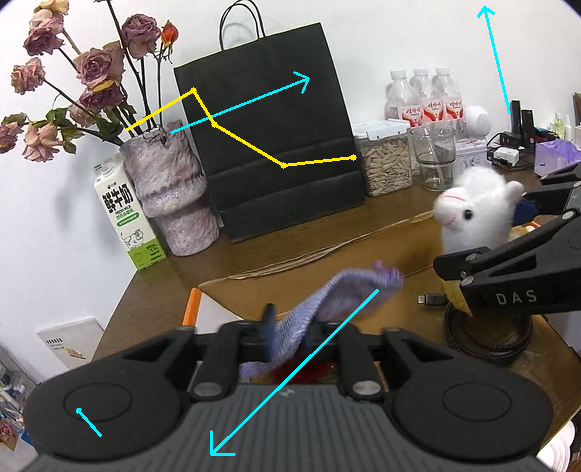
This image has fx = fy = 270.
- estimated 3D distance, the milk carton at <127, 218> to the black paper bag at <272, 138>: 31.8 cm
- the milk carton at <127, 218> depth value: 46.4 cm
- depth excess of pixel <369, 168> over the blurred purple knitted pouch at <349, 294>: 29.5 cm
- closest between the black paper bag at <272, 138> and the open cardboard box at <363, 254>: the open cardboard box
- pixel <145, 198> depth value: 43.2 cm
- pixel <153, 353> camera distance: 8.0 cm
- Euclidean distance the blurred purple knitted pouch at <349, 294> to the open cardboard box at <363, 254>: 10.8 cm
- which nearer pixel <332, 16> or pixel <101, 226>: pixel <332, 16>
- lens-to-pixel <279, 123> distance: 40.9 cm
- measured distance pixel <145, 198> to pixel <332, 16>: 51.5 cm
